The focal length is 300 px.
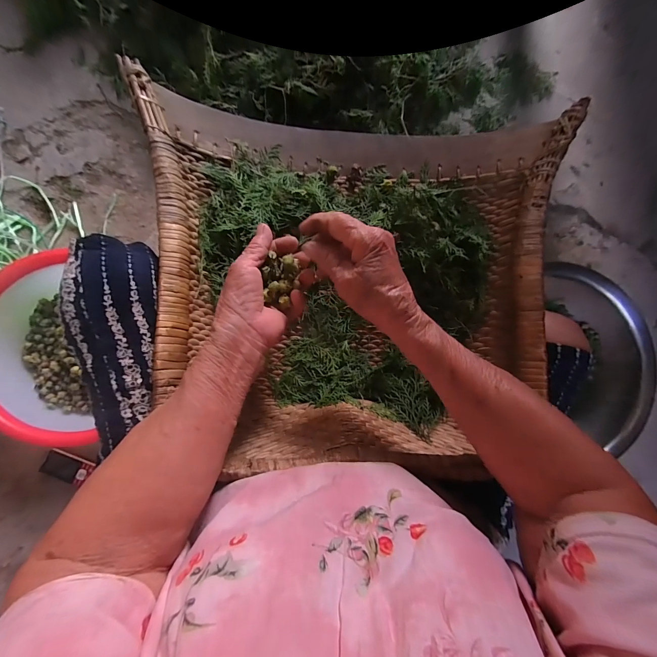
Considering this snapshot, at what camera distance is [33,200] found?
68.8 centimetres

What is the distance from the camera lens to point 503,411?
23.7 cm

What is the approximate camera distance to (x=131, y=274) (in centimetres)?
28.1

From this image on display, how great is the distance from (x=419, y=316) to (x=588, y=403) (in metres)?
0.75

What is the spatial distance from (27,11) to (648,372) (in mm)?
1592

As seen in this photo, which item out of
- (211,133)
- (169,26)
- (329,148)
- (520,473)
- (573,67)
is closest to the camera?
(520,473)

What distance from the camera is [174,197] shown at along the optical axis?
320 millimetres

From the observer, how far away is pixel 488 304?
378mm

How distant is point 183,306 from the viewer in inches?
12.11

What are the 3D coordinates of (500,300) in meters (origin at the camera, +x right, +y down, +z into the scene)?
(0.209, -0.034, 0.368)

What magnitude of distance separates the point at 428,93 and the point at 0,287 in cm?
103.4

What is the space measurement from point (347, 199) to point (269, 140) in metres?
0.13

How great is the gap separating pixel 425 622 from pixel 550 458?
14.1 cm

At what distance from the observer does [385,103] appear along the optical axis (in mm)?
736

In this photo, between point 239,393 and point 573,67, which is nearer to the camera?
point 239,393

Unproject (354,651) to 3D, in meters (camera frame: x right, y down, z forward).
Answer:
(0.015, 0.180, 0.169)

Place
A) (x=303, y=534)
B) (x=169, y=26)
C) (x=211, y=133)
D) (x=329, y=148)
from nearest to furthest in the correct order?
(x=303, y=534), (x=211, y=133), (x=329, y=148), (x=169, y=26)

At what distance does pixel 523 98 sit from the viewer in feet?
2.75

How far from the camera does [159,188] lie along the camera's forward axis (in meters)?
0.32

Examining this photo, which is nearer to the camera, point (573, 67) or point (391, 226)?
point (391, 226)

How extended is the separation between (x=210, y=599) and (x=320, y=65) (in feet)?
2.91

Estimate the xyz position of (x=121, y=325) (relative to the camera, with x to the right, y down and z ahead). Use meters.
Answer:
(-0.190, -0.003, 0.278)

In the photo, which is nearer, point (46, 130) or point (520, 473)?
point (520, 473)
